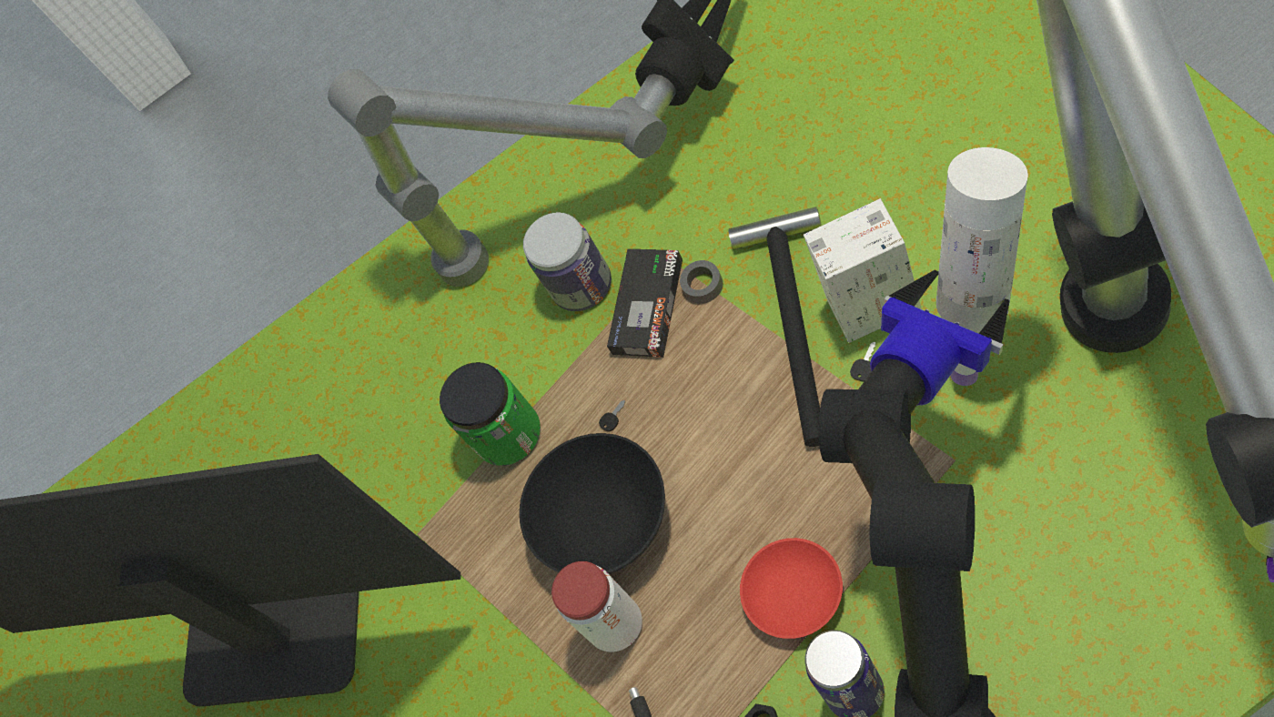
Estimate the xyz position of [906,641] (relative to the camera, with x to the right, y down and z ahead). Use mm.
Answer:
(237, 249, 1367)

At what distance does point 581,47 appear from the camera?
10.846 feet

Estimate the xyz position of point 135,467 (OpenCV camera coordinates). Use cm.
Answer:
(-65.1, 14.1, 201.7)

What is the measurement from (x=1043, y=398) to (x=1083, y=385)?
0.05m

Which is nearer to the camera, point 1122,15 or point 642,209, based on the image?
point 1122,15

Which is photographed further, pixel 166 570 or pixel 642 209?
pixel 642 209

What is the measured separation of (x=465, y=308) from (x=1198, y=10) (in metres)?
1.70

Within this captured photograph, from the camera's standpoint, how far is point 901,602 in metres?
1.34

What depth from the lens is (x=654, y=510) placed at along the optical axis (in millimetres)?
1761

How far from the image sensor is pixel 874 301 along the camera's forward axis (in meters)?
1.75

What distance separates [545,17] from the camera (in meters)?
3.37

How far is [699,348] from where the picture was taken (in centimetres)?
186.0

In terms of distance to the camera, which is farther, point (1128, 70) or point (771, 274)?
point (771, 274)

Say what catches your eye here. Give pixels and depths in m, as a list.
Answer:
- key [611,419]: 1.849 m
- box [645,302]: 1.880 m

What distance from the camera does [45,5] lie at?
3256 millimetres

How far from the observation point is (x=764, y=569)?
170.8 cm

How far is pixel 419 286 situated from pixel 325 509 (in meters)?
0.57

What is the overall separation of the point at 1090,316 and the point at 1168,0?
149.6 cm
